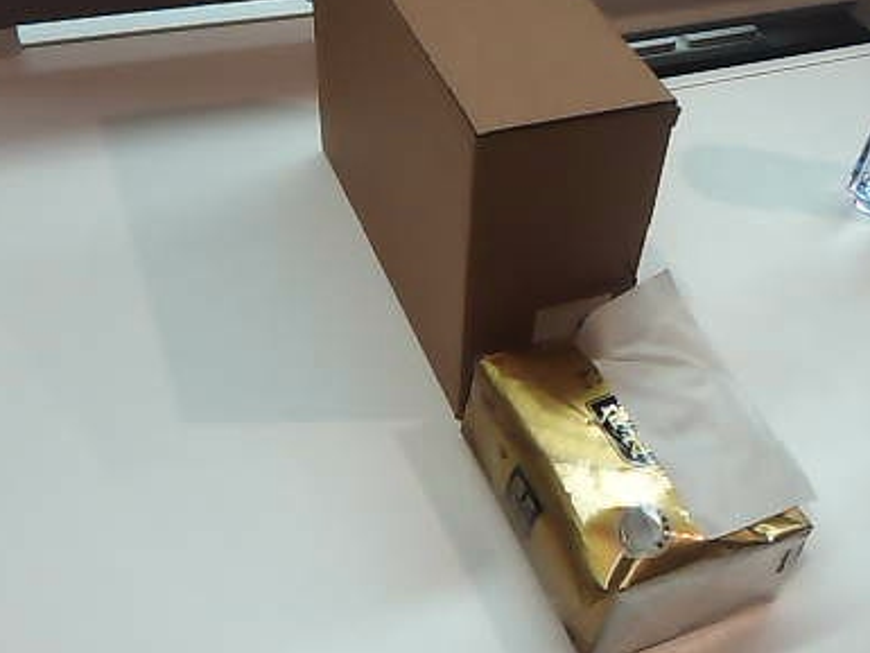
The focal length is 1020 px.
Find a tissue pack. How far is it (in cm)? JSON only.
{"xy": [633, 575], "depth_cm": 39.6}
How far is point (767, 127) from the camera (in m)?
0.739
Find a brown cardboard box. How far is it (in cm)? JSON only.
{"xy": [493, 127], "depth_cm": 39.1}
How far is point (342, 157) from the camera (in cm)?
60.1
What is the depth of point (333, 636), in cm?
42.2
